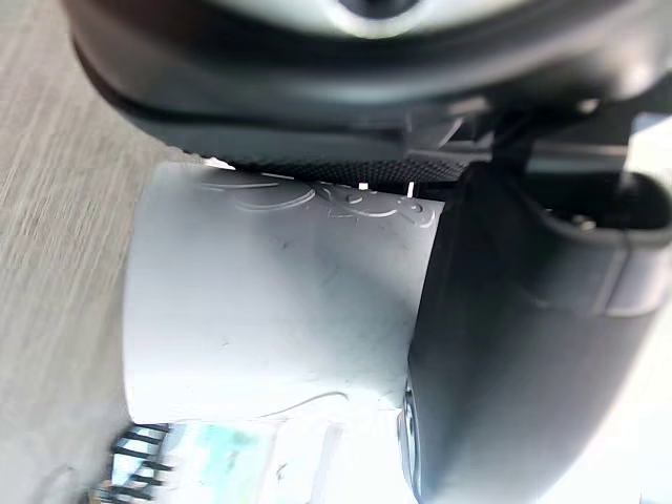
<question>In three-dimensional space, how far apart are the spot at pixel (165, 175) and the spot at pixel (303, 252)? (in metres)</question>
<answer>0.040 metres</answer>
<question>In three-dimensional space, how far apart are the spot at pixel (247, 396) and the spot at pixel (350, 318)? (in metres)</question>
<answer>0.032 metres</answer>
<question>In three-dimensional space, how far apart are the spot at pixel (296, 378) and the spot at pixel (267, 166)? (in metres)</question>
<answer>0.053 metres</answer>
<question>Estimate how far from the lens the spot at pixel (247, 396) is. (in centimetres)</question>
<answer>7.8 centimetres</answer>
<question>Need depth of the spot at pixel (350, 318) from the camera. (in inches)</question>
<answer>3.0 inches</answer>
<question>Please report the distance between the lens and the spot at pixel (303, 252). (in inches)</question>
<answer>3.0 inches</answer>
